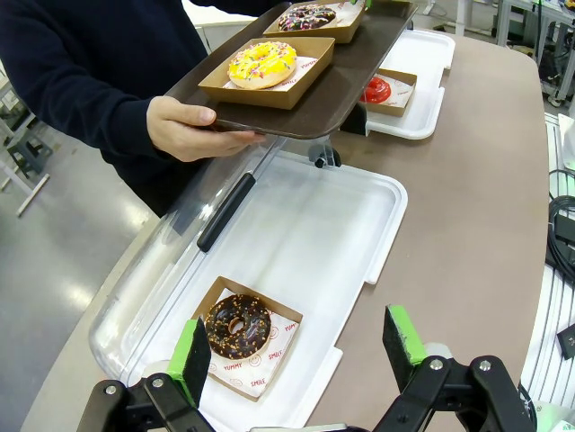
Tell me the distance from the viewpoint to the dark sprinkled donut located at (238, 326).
41.9 centimetres from the camera.
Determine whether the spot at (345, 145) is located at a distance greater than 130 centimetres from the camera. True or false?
False.
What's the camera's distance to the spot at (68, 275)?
Around 175.8 centimetres.
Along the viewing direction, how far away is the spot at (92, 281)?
About 169.5 centimetres from the camera.
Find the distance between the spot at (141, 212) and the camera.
Close to 191.3 centimetres.
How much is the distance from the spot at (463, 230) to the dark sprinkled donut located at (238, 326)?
The distance is about 36.5 centimetres.
